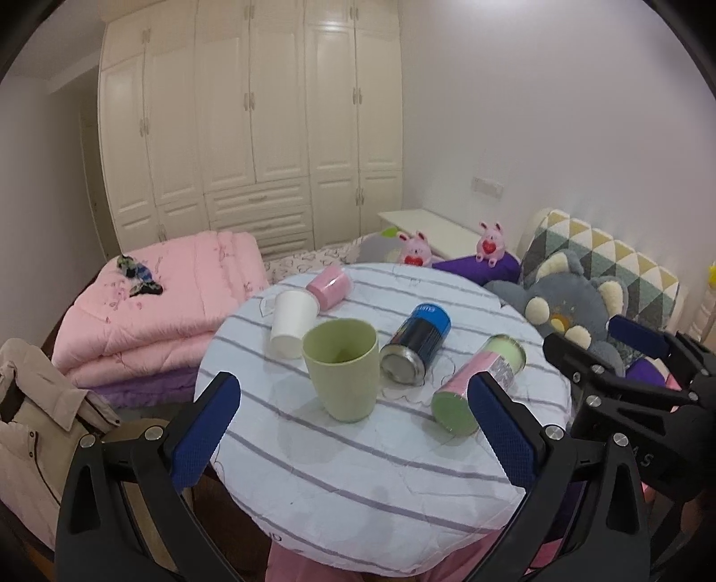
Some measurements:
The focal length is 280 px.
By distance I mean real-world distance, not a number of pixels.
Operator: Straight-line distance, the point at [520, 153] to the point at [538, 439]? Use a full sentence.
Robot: As the crow flies, the point at [520, 153] to the point at [538, 439] is 1.46 m.
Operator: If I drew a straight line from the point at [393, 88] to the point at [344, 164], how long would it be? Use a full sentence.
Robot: The Euclidean distance from the point at [393, 88] to the point at [344, 164] measures 0.79 m.
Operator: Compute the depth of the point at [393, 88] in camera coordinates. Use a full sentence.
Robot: Along the camera's viewing axis, the point at [393, 88] is 1.73 m out.
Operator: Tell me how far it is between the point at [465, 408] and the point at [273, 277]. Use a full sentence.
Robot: The actual distance between the point at [465, 408] and the point at [273, 277] is close to 1.39 m.
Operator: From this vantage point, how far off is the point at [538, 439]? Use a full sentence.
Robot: From where the picture was taken, the point at [538, 439] is about 0.06 m away.
